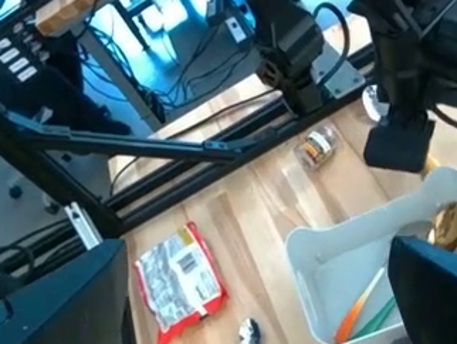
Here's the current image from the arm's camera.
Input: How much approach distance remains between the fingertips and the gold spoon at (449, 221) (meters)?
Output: 0.34m.
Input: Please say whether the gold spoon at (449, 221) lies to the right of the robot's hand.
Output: Yes.
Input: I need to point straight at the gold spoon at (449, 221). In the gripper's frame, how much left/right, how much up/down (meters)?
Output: 0.22m to the right, then 0.15m down.
